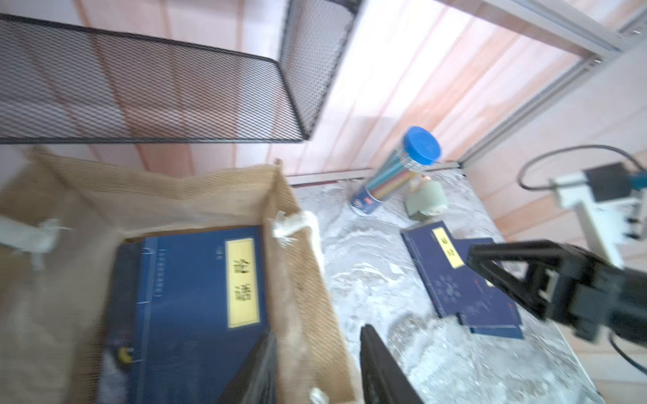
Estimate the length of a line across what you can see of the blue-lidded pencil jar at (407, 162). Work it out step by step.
True span ≈ 19.7 cm
Edges: (364, 214), (431, 134)
Span in the image = sqrt((431 - 364)^2 + (214 - 134)^2) = 104 px
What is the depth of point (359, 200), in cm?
49.0
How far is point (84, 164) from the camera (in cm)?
16.1
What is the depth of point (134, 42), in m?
0.224
